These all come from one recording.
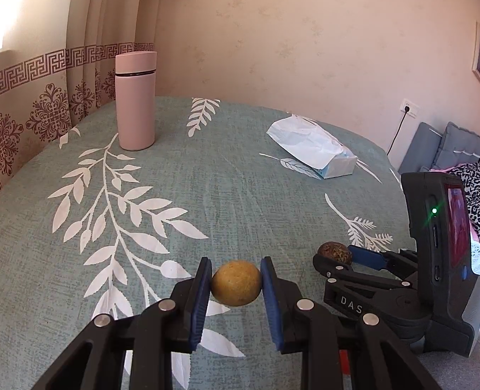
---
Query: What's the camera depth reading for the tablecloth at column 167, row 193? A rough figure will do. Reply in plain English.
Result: The camera is 26 cm from the tablecloth at column 167, row 193.
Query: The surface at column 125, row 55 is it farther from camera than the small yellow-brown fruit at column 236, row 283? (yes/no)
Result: yes
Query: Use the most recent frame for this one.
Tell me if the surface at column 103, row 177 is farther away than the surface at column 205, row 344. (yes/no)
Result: yes
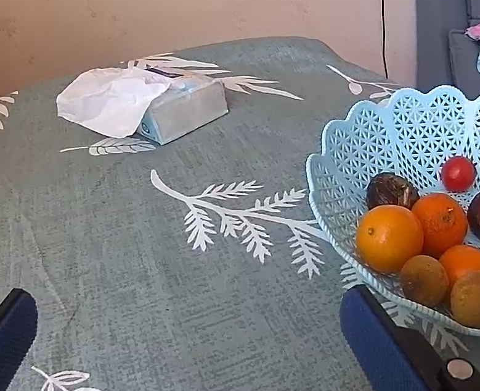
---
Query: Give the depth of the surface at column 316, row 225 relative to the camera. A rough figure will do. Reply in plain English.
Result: The camera is 26 cm from the surface at column 316, row 225.
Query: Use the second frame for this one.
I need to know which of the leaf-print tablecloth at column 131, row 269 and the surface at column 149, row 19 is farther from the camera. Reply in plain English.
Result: The surface at column 149, row 19.
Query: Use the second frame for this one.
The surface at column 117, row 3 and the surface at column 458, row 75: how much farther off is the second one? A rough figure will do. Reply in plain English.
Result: Estimated 29 cm.
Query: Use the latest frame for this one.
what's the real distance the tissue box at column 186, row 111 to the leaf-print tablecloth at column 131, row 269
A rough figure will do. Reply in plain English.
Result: Somewhere around 19 cm.
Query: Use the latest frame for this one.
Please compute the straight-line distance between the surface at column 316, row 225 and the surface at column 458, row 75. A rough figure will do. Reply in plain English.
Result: ~136 cm
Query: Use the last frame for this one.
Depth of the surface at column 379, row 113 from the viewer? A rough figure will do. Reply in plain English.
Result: The surface at column 379, row 113 sits about 28 cm away.
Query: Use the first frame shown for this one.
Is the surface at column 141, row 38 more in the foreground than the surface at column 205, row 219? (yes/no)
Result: no
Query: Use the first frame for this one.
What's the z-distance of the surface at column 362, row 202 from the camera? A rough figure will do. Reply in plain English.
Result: About 33 cm.
